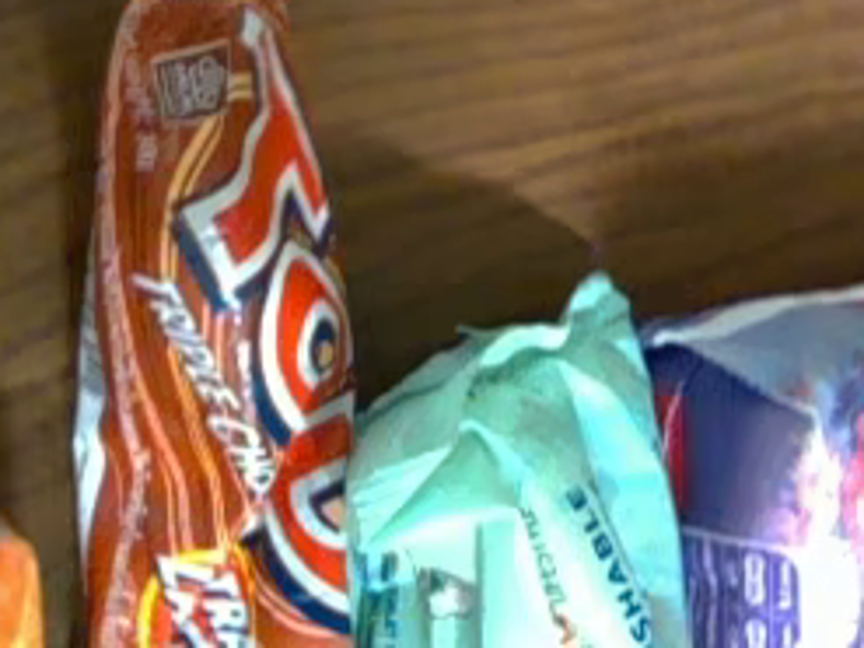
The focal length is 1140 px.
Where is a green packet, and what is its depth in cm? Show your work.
Location: (505, 488)
Opposite edges: (357, 635), (682, 625)
Apparent size = sqrt((682 - 357)**2 + (635 - 625)**2) = 325 px
Real size ~ 4.6 cm
Distance from the camera = focal length * real size / apparent size = 1140 * 4.6 / 325 = 16.1 cm
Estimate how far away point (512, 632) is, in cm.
15.3
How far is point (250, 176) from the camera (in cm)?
15.3
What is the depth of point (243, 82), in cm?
15.4
